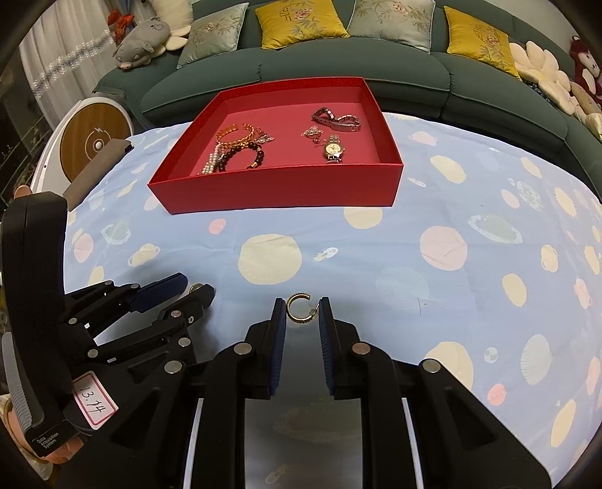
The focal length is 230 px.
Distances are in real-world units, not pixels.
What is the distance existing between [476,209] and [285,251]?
0.199 metres

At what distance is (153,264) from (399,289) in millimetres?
228

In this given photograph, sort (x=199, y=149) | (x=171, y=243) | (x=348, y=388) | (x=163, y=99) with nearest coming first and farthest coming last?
(x=348, y=388), (x=171, y=243), (x=199, y=149), (x=163, y=99)

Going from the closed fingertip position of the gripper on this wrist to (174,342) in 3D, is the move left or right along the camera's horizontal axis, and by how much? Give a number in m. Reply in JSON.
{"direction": "left", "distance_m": 0.069}

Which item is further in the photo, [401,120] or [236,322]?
[401,120]

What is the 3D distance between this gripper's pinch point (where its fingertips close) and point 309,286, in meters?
0.043

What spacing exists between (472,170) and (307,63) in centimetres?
72.1

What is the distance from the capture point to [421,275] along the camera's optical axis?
163 mm

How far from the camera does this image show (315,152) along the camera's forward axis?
258 millimetres

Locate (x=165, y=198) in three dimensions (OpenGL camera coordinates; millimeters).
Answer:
(-142, 48, -209)

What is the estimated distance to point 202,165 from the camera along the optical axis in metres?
0.274

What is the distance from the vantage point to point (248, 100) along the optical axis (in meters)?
0.334

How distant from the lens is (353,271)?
0.568ft

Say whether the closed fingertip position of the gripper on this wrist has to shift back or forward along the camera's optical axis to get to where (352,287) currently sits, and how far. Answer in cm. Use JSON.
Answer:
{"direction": "forward", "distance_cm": 3.7}

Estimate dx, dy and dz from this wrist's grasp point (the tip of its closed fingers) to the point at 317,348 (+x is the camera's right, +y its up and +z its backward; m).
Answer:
(0.010, -0.034, -0.017)

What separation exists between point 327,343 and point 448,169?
0.809 feet

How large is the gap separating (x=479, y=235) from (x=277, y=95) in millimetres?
352

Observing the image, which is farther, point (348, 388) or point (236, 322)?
point (236, 322)

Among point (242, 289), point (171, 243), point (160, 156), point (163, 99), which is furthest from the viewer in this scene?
point (163, 99)

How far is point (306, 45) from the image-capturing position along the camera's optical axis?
2.334 ft

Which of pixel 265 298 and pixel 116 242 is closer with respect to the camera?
pixel 265 298

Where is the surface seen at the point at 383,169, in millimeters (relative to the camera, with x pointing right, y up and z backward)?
(63, 58, -165)

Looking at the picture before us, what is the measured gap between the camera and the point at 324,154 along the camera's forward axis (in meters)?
0.255

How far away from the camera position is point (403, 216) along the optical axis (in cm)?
19.5

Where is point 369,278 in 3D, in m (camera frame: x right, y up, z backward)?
(0.051, -0.026, -0.168)

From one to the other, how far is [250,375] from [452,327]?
5.74 inches

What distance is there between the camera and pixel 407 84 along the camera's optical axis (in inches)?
23.53
